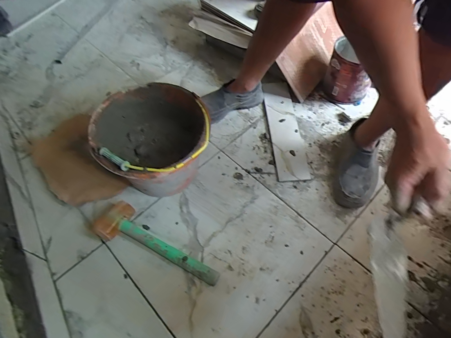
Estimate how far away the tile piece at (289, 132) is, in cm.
86.2
